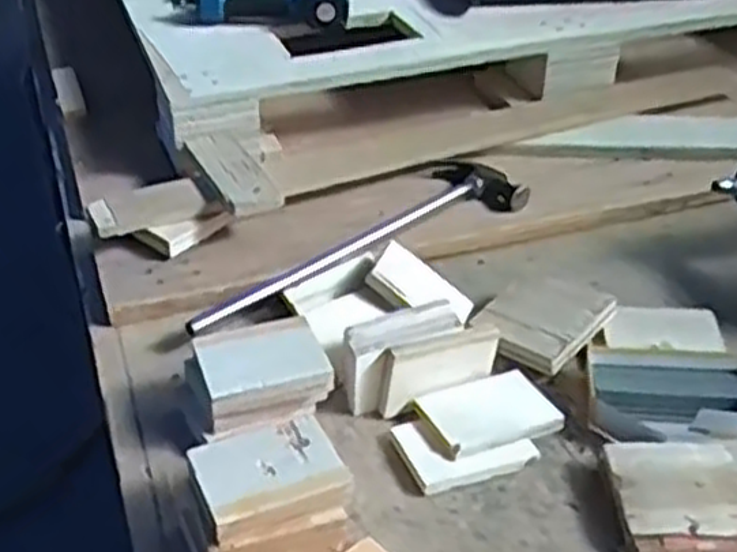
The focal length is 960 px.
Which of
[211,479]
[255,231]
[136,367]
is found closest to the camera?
[211,479]

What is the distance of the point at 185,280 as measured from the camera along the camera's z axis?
2.749ft

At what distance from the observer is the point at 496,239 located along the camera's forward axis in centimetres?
90.8

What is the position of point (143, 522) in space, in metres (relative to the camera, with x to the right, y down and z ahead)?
(-0.153, 0.168, 0.644)

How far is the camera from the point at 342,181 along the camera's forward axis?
92.0 cm

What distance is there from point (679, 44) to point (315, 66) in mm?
474

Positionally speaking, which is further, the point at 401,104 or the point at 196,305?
the point at 401,104

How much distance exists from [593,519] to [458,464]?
0.10 metres

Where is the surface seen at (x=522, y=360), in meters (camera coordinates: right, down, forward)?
(0.118, 0.065, 0.753)

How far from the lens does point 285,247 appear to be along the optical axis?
87.1 centimetres

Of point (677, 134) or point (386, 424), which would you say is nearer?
point (386, 424)

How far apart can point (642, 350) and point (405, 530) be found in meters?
0.25

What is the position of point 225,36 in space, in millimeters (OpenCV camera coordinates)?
(-156, -262, 1034)

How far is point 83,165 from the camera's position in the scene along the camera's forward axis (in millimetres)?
985

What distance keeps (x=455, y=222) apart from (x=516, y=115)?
19.5cm

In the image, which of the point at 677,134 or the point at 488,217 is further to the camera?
the point at 677,134

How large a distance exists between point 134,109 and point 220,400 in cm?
47.1

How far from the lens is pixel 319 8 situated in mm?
1033

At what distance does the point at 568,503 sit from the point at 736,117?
21.97 inches

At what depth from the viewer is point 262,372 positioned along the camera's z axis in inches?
26.40

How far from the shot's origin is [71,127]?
1039 mm

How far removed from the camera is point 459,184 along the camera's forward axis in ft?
3.06

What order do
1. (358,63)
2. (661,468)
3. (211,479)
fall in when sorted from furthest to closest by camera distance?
1. (358,63)
2. (661,468)
3. (211,479)
